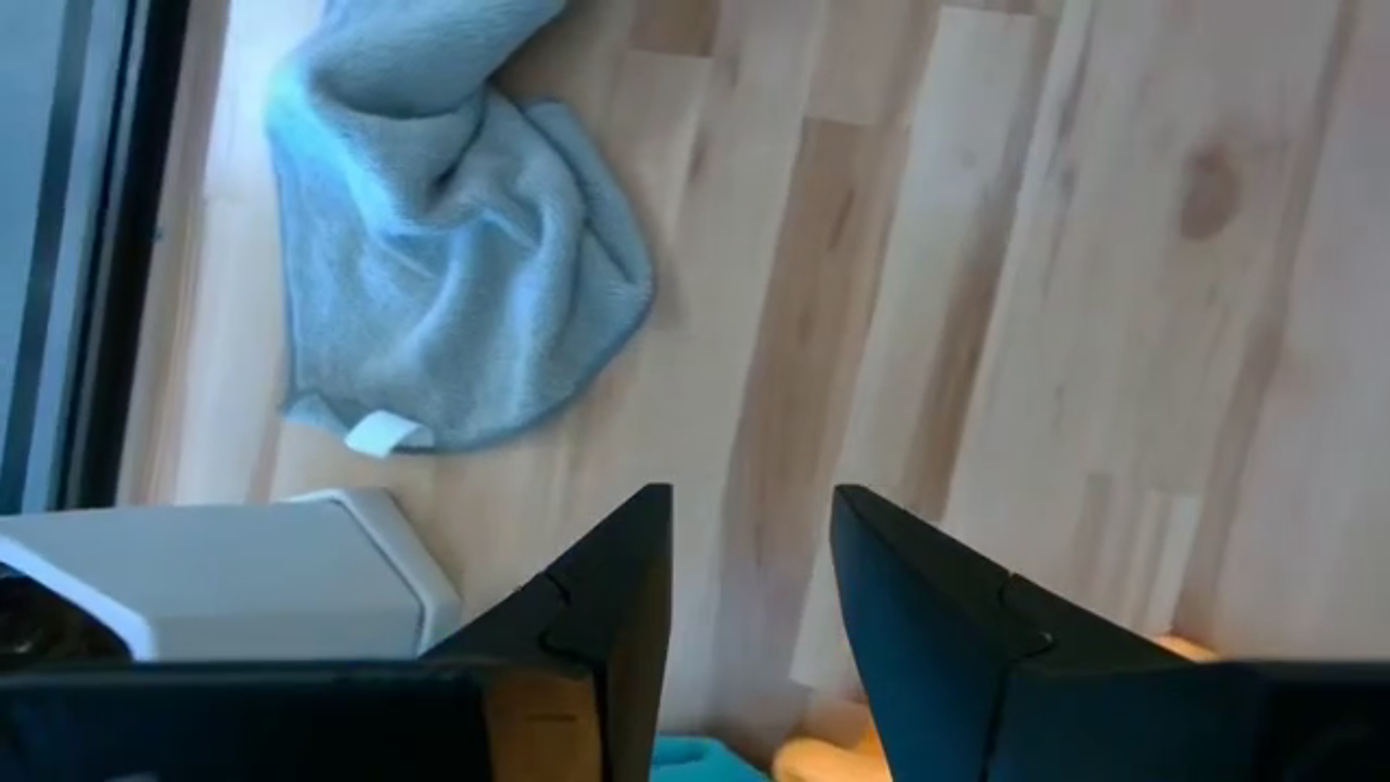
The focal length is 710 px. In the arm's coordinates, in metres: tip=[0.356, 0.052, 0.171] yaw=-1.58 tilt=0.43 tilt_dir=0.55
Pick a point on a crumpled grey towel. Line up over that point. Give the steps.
Crumpled grey towel: pixel (457, 261)
Spot straight below the gripper: (833, 451)
Gap right in the picture ≈ -0.158 m
Gap up in the picture ≈ 0.081 m
Picture right, in the arm's axes = (cos(yaw), sin(yaw)) = (cos(-1.58), sin(-1.58)) = (-0.009, -1.000)
Picture up, in the arm's axes = (-sin(yaw), cos(yaw)) = (1.000, -0.009)
Move = gap right * picture right + gap up * picture up = -0.158 * (-0.009, -1.000) + 0.081 * (1.000, -0.009) = (0.082, 0.157) m
Target = tip + move = (0.356, 0.052) + (0.082, 0.157) = (0.438, 0.209) m
Distance to move = sqrt(0.082^2 + 0.157^2) = 0.177 m
Lined up before moving (within 0.02 m)? 0.177 >= 0.02, so no
